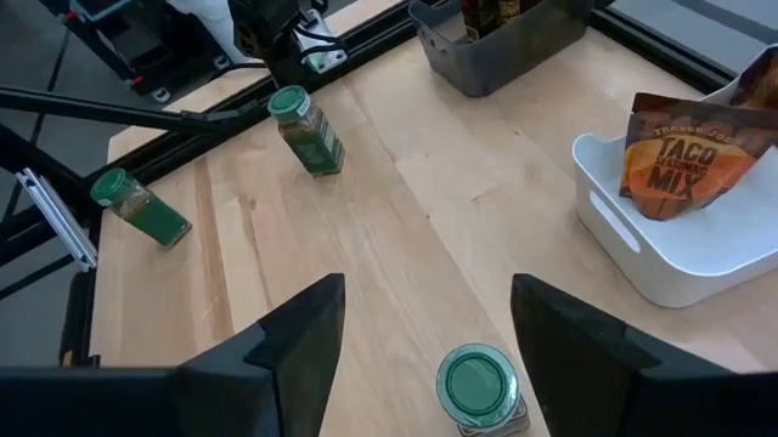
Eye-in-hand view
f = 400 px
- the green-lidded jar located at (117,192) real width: 4.3 centimeters
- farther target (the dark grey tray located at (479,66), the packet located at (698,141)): The dark grey tray
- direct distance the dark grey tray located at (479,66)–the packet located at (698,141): 24.0 centimeters
